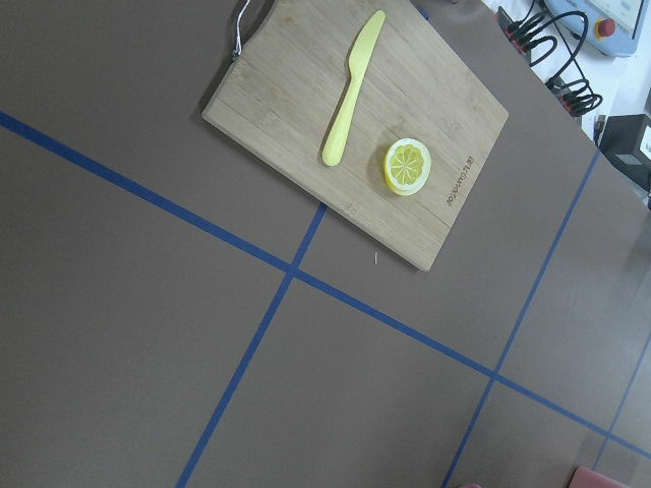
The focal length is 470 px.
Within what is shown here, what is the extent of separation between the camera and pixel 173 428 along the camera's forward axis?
0.477m

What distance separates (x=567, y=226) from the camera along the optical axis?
0.749 m

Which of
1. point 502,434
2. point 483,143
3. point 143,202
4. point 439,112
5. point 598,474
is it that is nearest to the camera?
point 143,202

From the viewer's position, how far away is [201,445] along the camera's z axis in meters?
0.496

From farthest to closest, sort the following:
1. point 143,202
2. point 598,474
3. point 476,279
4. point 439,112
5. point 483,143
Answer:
1. point 598,474
2. point 476,279
3. point 483,143
4. point 439,112
5. point 143,202

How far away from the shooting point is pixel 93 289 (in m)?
0.420

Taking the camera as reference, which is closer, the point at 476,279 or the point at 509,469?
the point at 476,279

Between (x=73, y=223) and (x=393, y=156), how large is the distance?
322 mm

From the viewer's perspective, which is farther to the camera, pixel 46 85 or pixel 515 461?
pixel 515 461

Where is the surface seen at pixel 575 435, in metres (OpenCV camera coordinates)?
(0.454, 0.345, 0.860)

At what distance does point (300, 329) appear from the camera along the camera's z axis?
534mm

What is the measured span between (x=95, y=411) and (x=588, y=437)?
2.822 ft

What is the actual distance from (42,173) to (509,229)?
57.8 centimetres

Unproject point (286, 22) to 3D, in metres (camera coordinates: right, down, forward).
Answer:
(-0.038, -0.216, 0.456)

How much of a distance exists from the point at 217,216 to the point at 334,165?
0.435 ft

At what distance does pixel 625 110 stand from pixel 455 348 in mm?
650

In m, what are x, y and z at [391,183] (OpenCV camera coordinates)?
(0.072, -0.071, 0.526)

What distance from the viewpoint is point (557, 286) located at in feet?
2.498

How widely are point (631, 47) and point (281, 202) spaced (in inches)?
31.15

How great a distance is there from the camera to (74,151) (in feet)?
1.302

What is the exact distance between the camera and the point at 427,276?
0.618 meters

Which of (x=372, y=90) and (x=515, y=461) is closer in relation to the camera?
(x=372, y=90)

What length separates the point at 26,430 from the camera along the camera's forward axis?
411 millimetres
